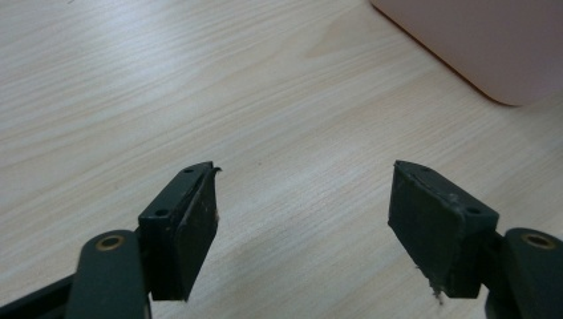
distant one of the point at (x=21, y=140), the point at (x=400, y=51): The point at (x=400, y=51).
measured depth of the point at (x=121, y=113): 173 mm.
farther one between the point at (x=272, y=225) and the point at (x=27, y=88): The point at (x=27, y=88).
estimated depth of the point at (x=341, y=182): 149 mm.
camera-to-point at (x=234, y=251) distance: 133 mm.
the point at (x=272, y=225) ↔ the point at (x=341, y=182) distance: 42 mm.
